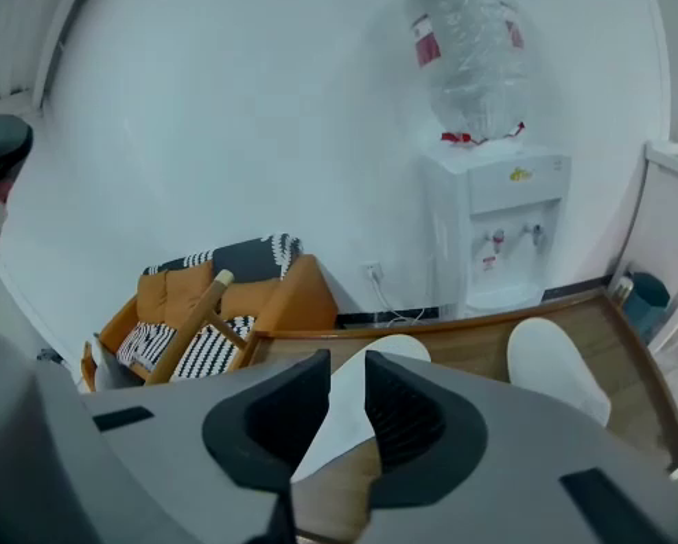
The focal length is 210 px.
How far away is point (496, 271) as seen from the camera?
487 millimetres

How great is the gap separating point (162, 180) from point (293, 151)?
797mm

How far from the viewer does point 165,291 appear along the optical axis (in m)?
1.168

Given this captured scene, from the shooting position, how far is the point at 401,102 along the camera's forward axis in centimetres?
48.5

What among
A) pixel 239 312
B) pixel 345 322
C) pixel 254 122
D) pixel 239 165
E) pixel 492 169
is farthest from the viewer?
pixel 345 322

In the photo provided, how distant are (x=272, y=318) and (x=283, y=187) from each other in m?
0.487

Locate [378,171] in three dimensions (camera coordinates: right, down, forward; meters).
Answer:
(0.131, -0.338, 0.639)

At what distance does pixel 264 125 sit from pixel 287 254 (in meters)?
0.516

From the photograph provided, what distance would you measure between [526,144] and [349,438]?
65.5cm

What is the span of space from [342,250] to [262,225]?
0.378 m

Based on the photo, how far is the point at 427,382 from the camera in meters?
0.071

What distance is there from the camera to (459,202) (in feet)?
1.212

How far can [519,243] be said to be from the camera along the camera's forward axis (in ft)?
1.370

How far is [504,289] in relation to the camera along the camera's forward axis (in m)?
0.513

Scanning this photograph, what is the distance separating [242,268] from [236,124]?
64.0cm

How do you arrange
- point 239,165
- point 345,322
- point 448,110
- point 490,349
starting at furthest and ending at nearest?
point 345,322 > point 239,165 > point 448,110 > point 490,349

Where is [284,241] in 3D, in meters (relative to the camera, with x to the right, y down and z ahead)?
(-0.234, -0.131, 0.873)

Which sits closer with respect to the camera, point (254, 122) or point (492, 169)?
point (492, 169)

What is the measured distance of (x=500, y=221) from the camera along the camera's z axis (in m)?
0.387

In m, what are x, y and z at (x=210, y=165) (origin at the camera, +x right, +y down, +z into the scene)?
(-0.561, -0.448, 0.749)

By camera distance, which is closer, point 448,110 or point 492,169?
point 492,169

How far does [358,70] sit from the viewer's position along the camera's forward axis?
44.8 cm
